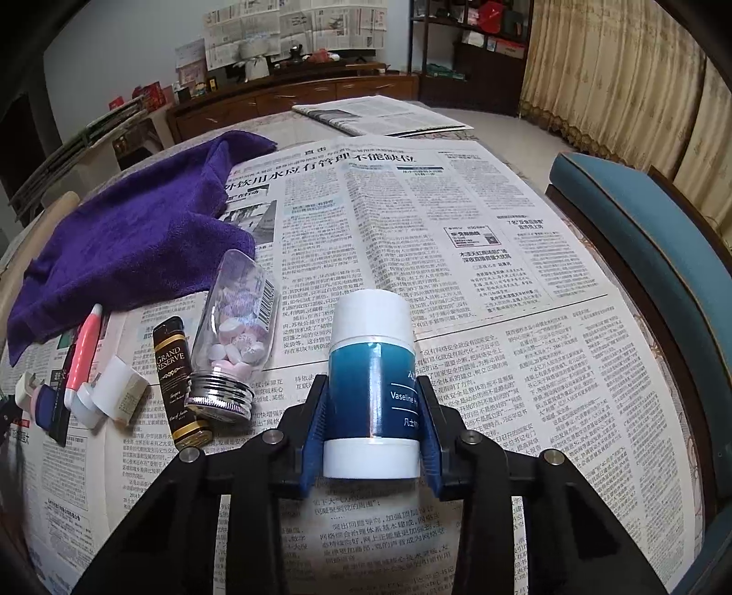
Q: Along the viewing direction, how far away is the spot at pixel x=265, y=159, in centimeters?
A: 27.3 cm
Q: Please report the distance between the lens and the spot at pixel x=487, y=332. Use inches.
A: 5.6 in
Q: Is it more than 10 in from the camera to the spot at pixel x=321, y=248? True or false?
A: false
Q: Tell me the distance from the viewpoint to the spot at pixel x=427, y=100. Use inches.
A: 68.1 in
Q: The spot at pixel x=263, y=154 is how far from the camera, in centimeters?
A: 28.9 cm
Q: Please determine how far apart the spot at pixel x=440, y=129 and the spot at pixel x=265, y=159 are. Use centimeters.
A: 24.3 cm
